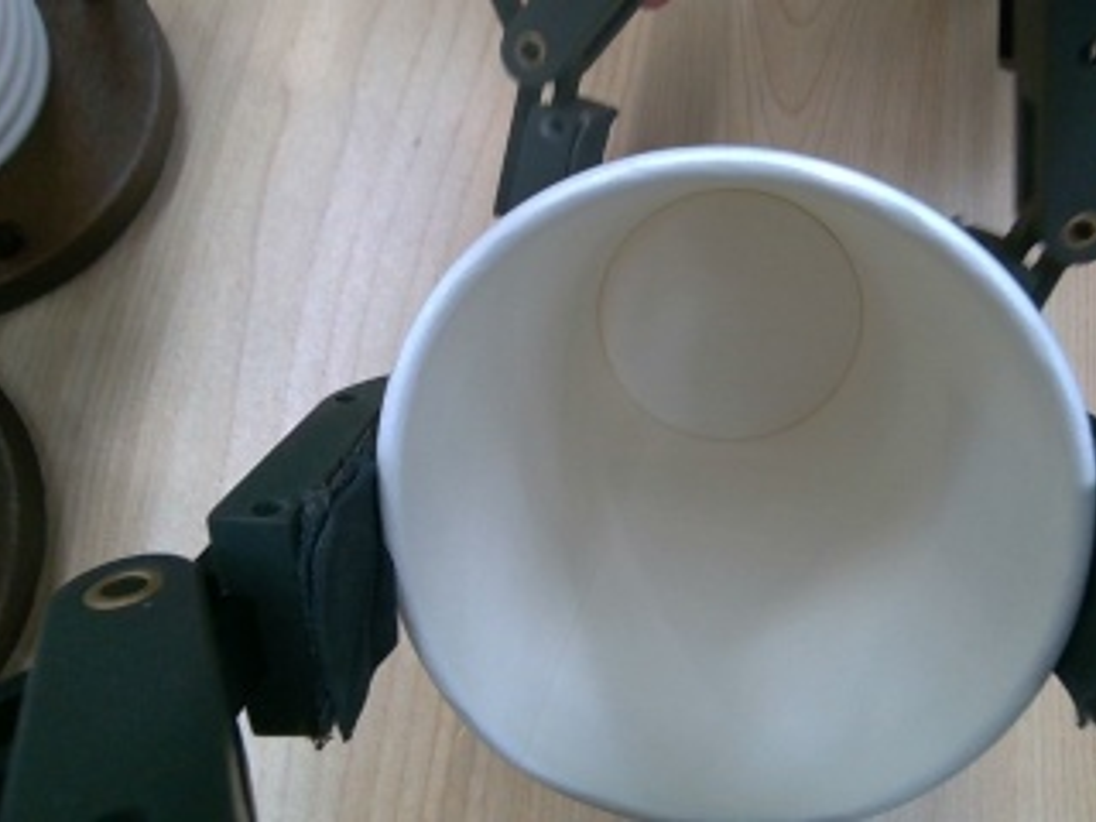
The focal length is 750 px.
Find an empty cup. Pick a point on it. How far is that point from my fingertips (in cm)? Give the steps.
Where the fingertips would meet: pixel (676, 424), depth ~ 11.2 cm
Empty cup: pixel (731, 515), depth ~ 11.9 cm
Forward = object depth - fingertip depth = 11.9 - 11.2 = 0.7 cm
Right of the fingertips ~ 1.0 cm
Down from the fingertips ~ 1.5 cm
Straight-line distance = sqrt(forward**2 + right**2 + down**2) = sqrt(0.7**2 + 1.0**2 + 1.5**2) = 1.9 cm
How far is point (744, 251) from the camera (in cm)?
13.5
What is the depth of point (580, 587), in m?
0.10
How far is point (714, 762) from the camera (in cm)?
8.2
